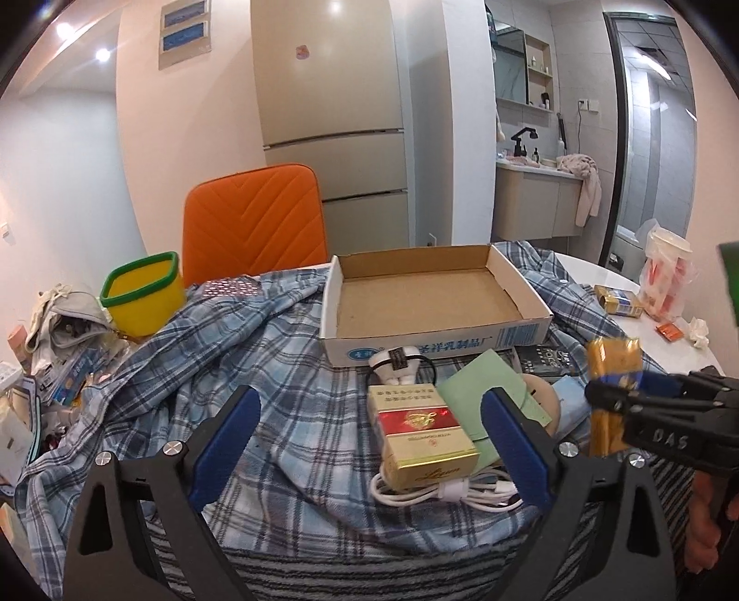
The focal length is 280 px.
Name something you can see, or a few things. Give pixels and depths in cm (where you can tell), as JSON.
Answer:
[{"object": "green pouch", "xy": [476, 395]}, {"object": "coiled white cable", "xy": [443, 492]}, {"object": "orange chair", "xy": [254, 222], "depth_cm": 53.0}, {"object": "empty cardboard box", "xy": [462, 342], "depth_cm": 26.3}]

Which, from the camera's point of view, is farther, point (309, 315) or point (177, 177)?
point (177, 177)

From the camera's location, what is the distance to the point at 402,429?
0.17m

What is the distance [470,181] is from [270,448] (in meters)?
1.29

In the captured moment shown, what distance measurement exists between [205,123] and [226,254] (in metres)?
1.12

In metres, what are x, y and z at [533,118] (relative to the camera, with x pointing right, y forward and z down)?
(1.129, 1.372, -1.299)

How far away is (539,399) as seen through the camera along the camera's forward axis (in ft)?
0.58

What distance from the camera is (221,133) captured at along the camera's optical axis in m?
1.12

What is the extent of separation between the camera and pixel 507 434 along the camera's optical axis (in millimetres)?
83

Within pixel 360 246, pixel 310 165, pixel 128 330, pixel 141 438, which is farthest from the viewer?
pixel 360 246

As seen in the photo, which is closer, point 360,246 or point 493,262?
point 493,262

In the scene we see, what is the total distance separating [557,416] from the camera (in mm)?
161

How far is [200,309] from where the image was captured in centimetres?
33.3

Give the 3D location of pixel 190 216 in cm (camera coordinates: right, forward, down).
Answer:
(-40.6, 53.1, -21.0)

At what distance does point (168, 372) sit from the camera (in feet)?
0.75

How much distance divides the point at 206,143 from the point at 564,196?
6.563ft

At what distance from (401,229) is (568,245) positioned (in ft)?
4.98

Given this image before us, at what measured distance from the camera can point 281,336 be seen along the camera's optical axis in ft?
1.07
